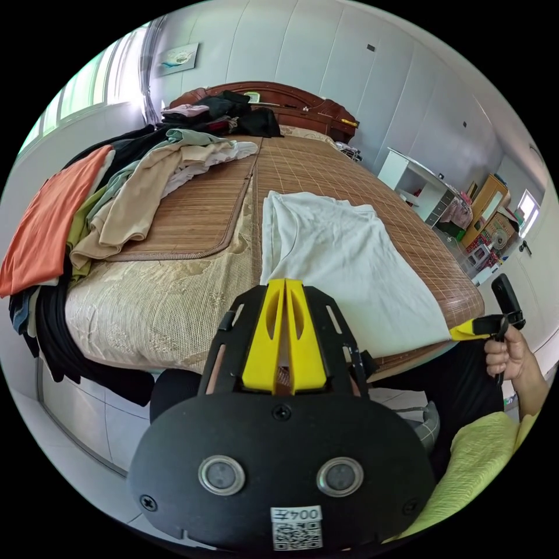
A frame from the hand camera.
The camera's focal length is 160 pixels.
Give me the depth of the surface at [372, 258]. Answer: 344 millimetres
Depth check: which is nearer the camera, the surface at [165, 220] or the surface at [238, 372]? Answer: the surface at [238, 372]
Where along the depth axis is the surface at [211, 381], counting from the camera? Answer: 61 millimetres
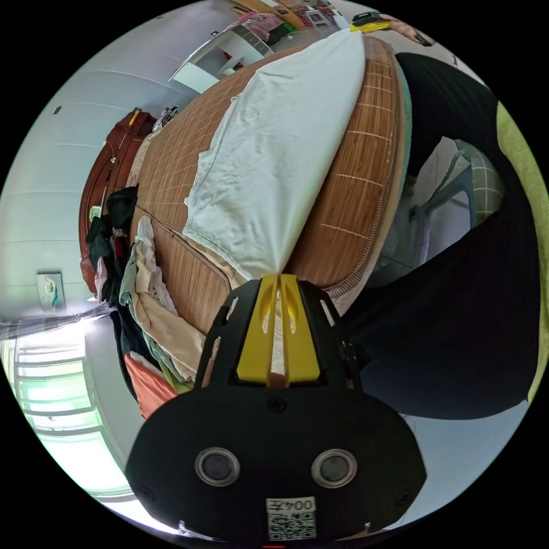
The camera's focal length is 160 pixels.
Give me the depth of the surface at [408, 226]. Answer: 692 millimetres
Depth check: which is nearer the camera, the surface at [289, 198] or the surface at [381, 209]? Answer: the surface at [381, 209]
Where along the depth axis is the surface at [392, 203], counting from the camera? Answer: 186 millimetres
